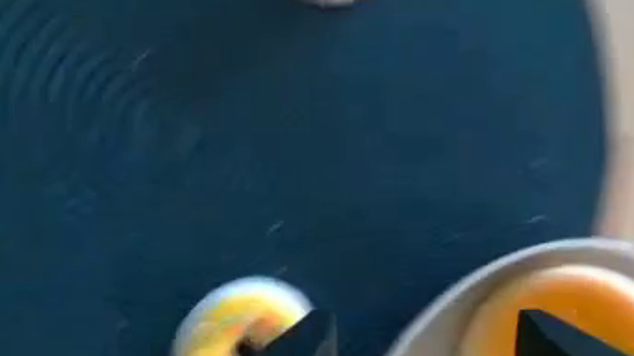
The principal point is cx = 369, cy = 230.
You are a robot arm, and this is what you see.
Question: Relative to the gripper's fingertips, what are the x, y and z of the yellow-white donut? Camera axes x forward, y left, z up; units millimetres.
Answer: [86, 60, -16]

